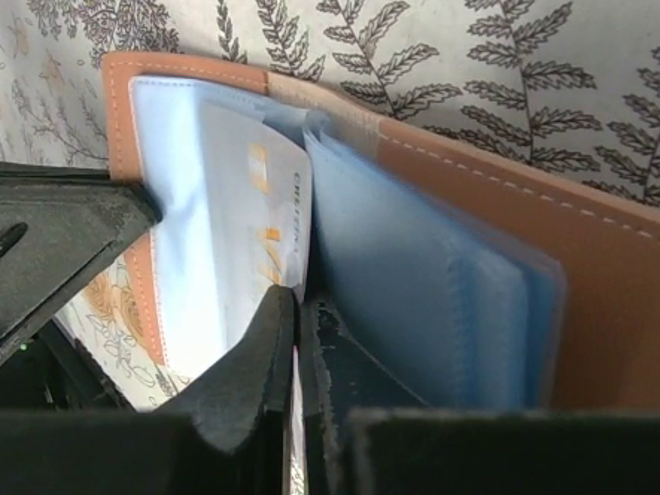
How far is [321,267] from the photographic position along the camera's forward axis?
131 mm

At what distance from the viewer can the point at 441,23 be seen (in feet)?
0.351

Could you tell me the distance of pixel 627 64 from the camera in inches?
3.45

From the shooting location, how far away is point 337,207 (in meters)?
0.119

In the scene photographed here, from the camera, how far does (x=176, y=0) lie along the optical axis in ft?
0.532

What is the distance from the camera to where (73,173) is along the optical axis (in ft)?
0.613

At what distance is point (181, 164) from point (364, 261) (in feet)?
0.252

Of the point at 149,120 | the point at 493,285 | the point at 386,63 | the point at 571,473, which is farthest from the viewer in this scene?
the point at 149,120

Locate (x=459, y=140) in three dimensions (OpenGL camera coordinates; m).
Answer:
(0.022, 0.019, -0.112)

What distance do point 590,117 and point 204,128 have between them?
0.314 feet

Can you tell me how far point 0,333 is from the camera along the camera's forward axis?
0.623 feet

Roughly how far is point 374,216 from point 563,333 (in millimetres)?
35

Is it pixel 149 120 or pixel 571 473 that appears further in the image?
pixel 149 120

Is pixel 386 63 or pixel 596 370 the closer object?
pixel 596 370

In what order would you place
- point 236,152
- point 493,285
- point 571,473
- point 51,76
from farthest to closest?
point 51,76
point 236,152
point 493,285
point 571,473

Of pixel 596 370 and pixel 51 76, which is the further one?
pixel 51 76

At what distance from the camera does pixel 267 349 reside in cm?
10.1

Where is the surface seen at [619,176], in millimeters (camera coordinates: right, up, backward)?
(41, 10, -94)

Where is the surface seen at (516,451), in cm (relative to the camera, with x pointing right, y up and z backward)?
(0.9, -1.0, -3.3)

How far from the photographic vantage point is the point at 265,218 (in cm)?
14.5

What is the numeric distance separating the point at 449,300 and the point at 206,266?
9.9 cm

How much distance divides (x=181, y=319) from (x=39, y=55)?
124 mm
